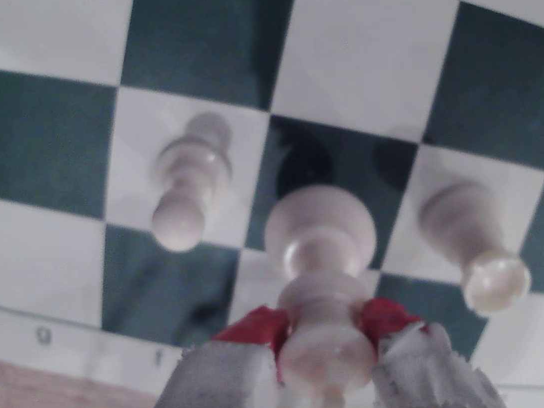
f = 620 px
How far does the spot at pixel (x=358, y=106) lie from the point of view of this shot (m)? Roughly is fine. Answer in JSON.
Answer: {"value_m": 0.14}
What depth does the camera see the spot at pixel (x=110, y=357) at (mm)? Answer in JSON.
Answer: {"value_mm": 173}
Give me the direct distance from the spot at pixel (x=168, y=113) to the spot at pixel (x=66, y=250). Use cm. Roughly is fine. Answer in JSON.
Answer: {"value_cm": 5}
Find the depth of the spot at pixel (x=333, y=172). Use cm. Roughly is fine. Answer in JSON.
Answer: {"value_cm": 15}
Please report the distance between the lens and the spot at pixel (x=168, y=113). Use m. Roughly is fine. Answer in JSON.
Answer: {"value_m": 0.14}
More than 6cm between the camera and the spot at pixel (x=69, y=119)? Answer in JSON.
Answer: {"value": true}
